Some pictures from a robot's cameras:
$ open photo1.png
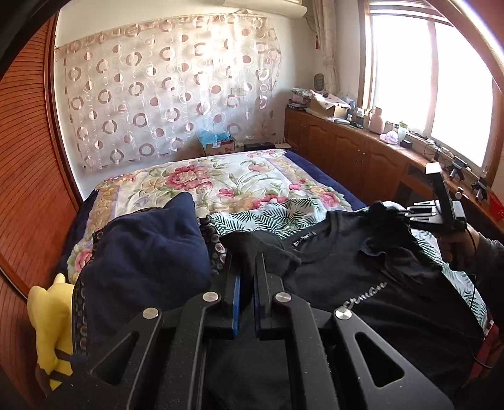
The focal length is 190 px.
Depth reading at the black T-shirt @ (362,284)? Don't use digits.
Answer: twenty-five centimetres
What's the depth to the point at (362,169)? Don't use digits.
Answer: one hundred thirty-one centimetres
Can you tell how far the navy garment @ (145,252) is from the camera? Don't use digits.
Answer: twenty centimetres
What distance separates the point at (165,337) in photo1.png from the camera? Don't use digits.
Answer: six centimetres
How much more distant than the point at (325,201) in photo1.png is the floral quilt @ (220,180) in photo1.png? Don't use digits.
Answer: fifteen centimetres
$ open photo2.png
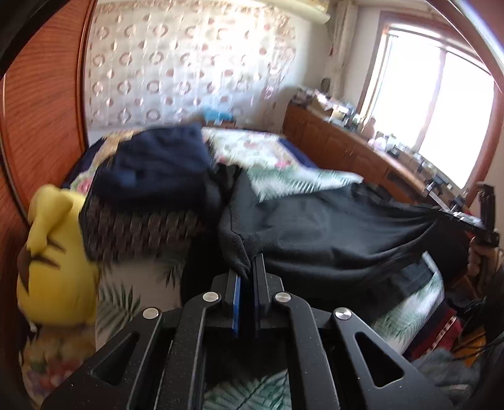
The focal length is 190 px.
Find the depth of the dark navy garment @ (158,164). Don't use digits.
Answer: twenty-four centimetres
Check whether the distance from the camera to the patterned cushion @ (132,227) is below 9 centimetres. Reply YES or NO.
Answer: NO
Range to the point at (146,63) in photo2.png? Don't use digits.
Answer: one hundred twenty-four centimetres
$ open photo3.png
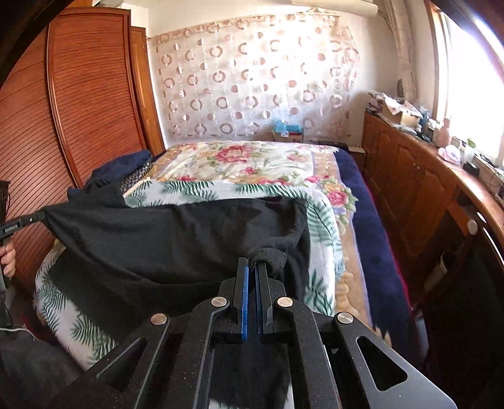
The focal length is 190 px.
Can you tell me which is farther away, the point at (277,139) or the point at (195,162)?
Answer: the point at (277,139)
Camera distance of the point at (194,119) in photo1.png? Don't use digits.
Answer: one hundred sixty-eight centimetres
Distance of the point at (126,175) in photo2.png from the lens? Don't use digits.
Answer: twenty centimetres
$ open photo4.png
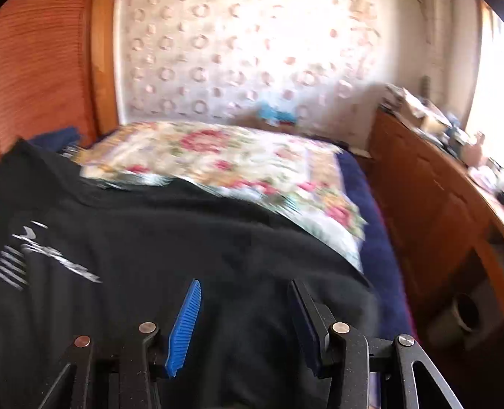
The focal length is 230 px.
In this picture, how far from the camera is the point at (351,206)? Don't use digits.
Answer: eighty-three centimetres
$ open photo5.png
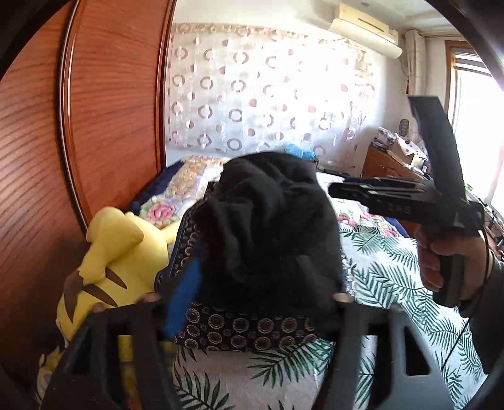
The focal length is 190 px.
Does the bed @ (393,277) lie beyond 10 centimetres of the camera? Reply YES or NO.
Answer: YES
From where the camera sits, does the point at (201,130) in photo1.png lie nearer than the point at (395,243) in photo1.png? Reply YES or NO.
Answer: NO
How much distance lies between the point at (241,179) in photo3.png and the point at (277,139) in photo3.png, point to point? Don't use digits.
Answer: one hundred three centimetres
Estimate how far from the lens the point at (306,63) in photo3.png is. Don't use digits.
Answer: one hundred forty-four centimetres
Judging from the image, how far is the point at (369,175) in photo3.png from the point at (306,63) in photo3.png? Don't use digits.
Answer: one hundred twenty-nine centimetres
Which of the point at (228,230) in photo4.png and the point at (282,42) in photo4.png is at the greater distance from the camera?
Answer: the point at (282,42) in photo4.png
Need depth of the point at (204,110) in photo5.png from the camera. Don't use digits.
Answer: one hundred seventy-three centimetres
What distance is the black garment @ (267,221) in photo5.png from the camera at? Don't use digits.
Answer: eighteen centimetres
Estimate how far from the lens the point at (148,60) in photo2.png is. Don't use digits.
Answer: one hundred twenty-three centimetres
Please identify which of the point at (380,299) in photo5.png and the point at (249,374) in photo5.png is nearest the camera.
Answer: the point at (249,374) in photo5.png
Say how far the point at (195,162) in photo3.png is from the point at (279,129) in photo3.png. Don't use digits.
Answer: one hundred two centimetres
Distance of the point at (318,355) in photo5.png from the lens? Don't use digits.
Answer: seventeen centimetres
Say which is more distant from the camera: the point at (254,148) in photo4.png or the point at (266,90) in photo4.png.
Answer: the point at (266,90) in photo4.png
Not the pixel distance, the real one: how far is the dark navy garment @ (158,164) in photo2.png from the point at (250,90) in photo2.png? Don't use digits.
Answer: two hundred one centimetres
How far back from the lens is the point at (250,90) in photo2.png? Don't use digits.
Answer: one hundred eighty-one centimetres
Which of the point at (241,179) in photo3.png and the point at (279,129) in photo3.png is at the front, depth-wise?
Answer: the point at (241,179) in photo3.png
